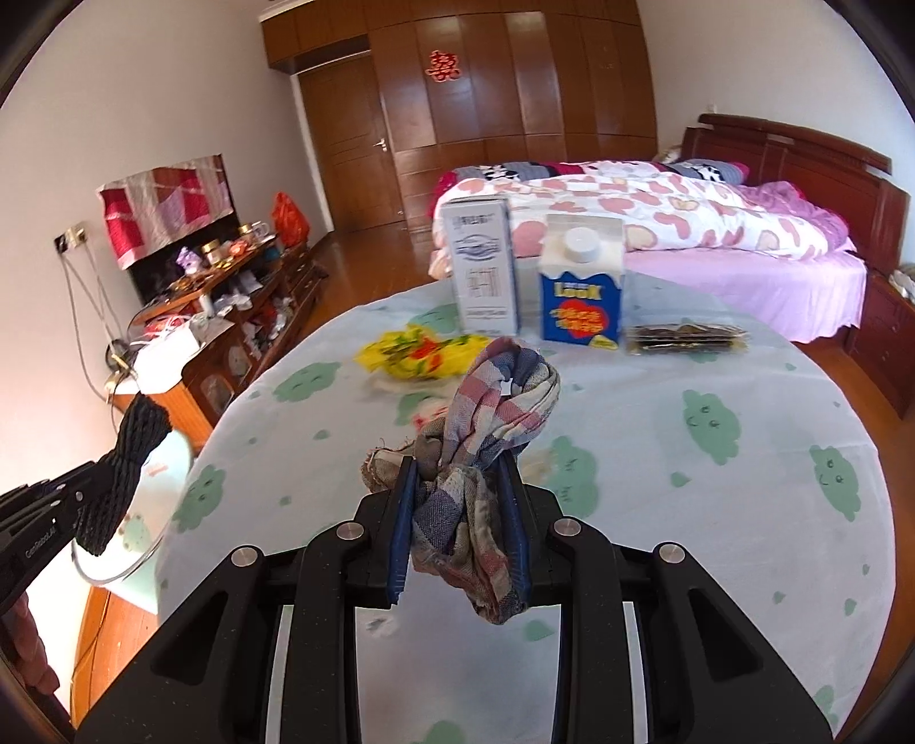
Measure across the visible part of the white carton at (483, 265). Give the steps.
True size ≈ 5.5 cm
Edge pixels: (452, 269), (514, 263)
Apparent size = √((514 - 452)² + (269 - 263)²) = 62 px
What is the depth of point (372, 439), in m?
0.25
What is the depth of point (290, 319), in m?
1.72
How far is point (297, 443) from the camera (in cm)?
25.7
